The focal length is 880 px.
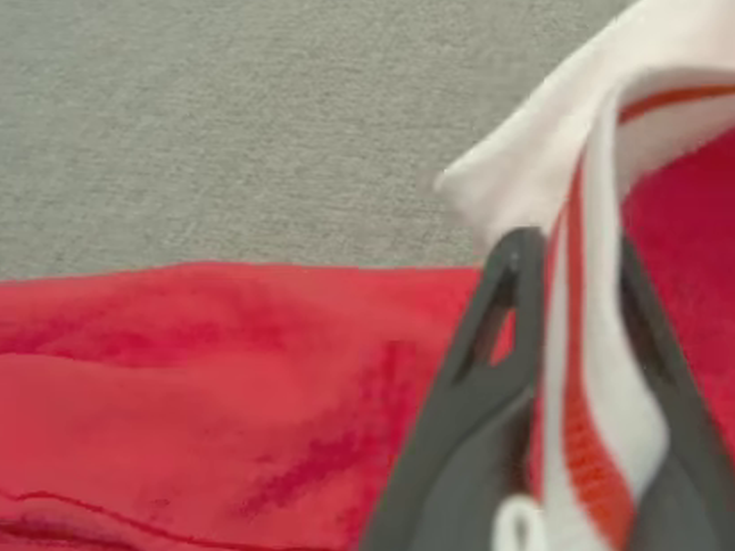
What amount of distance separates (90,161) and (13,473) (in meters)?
0.118

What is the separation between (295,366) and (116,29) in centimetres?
19.8

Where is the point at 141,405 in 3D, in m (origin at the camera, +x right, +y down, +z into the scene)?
(-0.043, 0.025, 0.183)

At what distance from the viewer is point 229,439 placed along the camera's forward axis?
0.567 ft

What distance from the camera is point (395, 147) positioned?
9.47 inches

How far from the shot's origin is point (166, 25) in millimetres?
322

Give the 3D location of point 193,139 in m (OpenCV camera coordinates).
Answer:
(-0.050, -0.040, 0.269)

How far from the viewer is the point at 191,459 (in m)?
0.174

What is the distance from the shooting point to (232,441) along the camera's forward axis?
0.566 ft

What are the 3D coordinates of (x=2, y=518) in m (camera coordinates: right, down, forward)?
(-0.065, 0.044, 0.179)

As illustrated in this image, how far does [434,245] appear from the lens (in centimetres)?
21.3

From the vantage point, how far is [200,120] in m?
0.274

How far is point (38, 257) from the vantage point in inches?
10.01

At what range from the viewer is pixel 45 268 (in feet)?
0.821

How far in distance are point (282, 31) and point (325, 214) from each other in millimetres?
95

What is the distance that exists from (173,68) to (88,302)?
0.115 m
